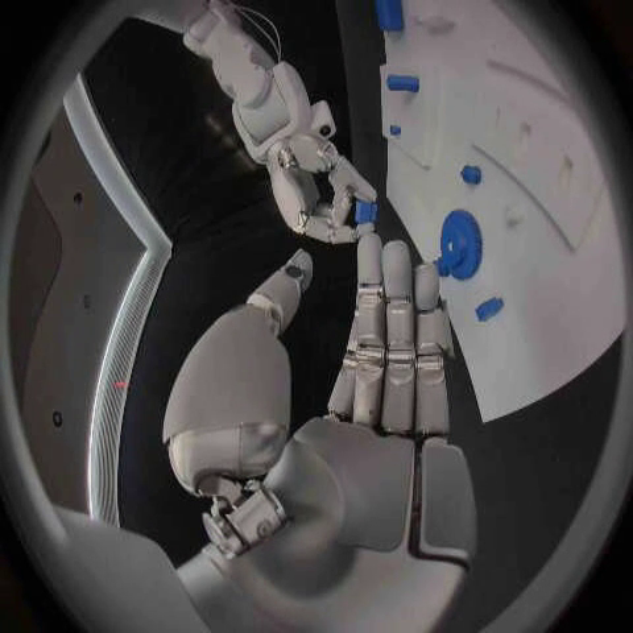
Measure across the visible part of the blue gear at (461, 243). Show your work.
True size ≈ 5.9 cm
Edge pixels: (456, 278), (466, 211)
Apparent size = √((466 − 456)² + (278 − 211)²) = 68 px
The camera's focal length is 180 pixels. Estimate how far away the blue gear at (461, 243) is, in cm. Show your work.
Distance from the camera = focal length × true size / apparent size = 180 × 5.9 / 68 = 15.6 cm
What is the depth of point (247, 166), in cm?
130.9
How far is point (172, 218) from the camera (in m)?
1.526
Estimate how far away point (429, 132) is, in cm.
14.8
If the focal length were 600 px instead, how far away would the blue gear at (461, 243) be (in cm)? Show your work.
Distance from the camera = focal length × true size / apparent size = 600 × 5.9 / 68 = 52.1 cm
